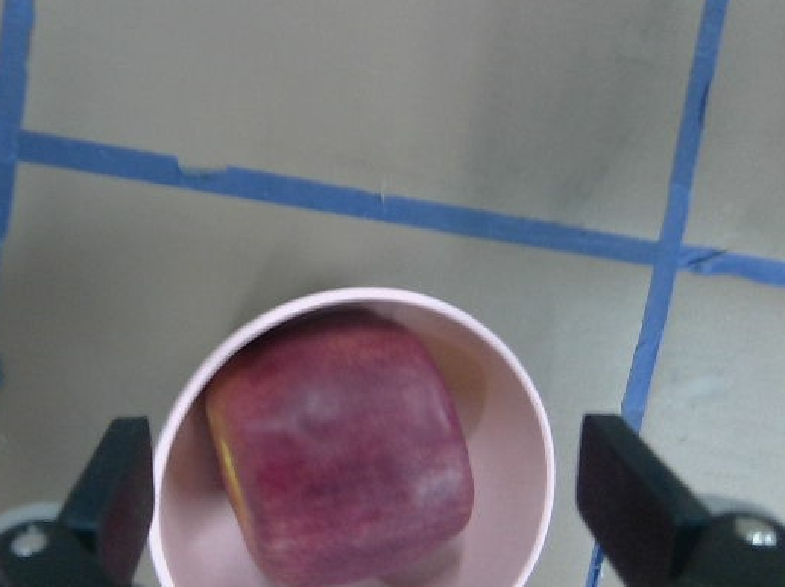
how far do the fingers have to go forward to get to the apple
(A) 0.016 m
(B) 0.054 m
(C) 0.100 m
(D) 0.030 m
(D)
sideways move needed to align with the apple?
left by 0.006 m
